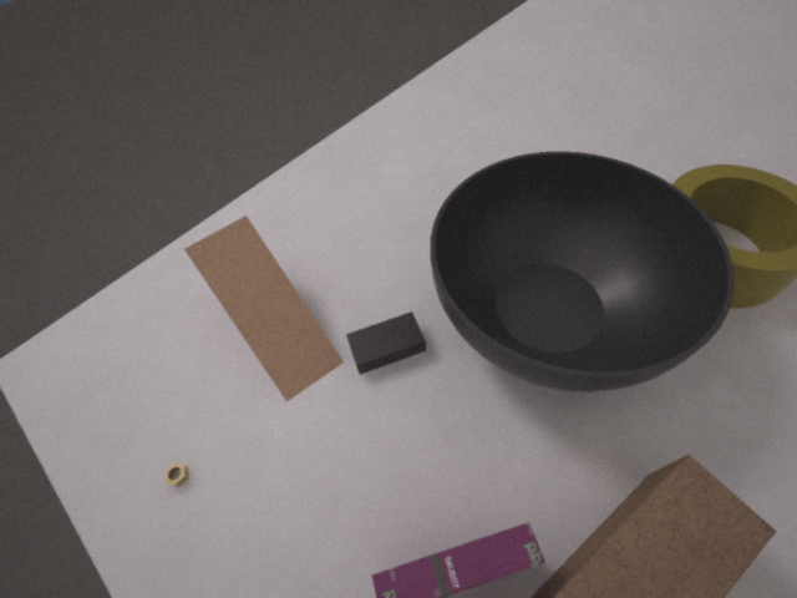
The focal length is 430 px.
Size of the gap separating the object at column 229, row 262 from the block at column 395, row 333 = 8 mm
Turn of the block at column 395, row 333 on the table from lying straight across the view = 20°
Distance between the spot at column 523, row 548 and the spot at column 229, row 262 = 261 mm
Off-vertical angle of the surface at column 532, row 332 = 90°
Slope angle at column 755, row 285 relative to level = 90°
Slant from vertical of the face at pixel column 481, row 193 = 10°
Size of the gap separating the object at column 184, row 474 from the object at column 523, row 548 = 146 mm
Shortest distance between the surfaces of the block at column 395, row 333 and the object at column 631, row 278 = 29 mm
